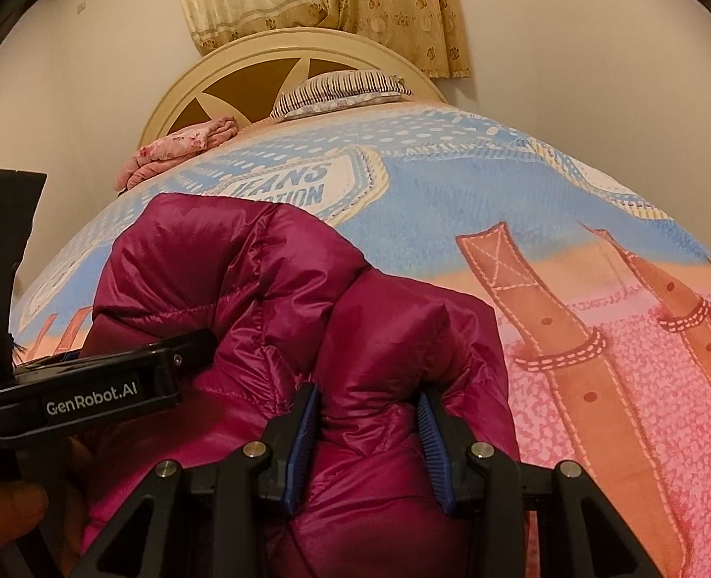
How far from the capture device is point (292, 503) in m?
0.061

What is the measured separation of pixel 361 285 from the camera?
0.114 m

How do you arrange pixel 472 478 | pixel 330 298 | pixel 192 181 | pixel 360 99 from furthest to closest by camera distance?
pixel 360 99 > pixel 192 181 > pixel 330 298 > pixel 472 478

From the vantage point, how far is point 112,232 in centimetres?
54.1

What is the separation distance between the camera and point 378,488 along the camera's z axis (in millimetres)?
81

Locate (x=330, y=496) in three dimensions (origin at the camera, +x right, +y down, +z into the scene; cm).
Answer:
(-0.8, 6.4, 7.9)

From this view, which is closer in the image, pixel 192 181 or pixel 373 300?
pixel 373 300

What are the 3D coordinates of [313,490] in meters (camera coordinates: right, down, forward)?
(-0.014, 0.063, 0.080)

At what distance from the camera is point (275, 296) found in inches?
4.86

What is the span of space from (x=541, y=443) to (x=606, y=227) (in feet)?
0.861

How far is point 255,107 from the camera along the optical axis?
4.559 ft

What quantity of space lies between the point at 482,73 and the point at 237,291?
6.244ft

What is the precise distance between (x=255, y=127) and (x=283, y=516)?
160.3 cm

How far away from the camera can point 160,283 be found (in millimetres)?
131

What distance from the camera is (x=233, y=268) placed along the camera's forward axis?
0.429ft

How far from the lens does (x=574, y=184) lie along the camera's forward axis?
0.316 metres

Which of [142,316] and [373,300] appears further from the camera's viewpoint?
[142,316]

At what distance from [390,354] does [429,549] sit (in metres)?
0.065

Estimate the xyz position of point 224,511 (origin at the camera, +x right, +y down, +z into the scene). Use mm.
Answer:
(-29, 47, 47)

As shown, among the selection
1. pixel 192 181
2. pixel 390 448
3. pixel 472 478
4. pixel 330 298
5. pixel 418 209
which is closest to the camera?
pixel 472 478

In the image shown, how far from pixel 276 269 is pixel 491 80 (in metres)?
1.917

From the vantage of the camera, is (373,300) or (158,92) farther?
(158,92)

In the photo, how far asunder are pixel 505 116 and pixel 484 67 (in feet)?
1.114
